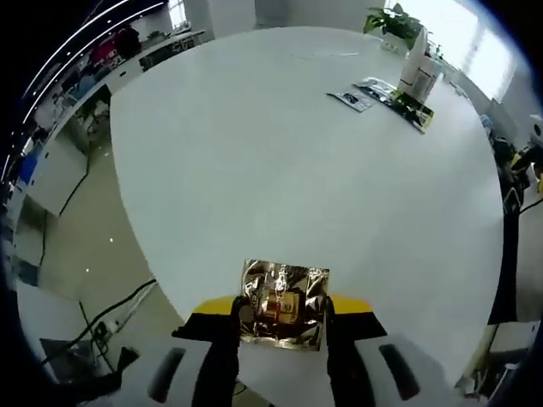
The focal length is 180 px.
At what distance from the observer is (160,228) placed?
0.485ft

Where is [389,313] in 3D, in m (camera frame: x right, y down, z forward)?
(0.097, 0.089, 0.106)

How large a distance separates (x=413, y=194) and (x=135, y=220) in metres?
0.300

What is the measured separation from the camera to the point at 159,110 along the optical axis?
0.247m

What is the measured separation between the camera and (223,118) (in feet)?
0.699

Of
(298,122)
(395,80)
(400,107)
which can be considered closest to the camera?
(298,122)

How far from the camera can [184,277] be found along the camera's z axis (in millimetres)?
128

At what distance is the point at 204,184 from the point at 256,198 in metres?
0.055

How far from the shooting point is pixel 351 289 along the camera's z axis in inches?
4.69

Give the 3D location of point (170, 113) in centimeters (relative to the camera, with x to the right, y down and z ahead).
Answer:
(-16.6, -14.9, 23.6)

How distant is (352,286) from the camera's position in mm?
120

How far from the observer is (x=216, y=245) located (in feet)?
0.458

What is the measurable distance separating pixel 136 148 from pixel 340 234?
0.287m

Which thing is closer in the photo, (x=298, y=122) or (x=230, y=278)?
(x=230, y=278)

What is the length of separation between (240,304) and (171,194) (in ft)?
0.407

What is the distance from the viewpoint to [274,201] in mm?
155

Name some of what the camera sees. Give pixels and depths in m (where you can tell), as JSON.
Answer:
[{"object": "potted plant", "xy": [399, 22]}, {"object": "floor", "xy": [92, 254]}, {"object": "small dark packet", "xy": [352, 100], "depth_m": 0.230}, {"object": "round white table", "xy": [280, 170], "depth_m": 0.170}, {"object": "crinkled gold foil sachet", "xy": [283, 302], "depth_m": 0.116}]
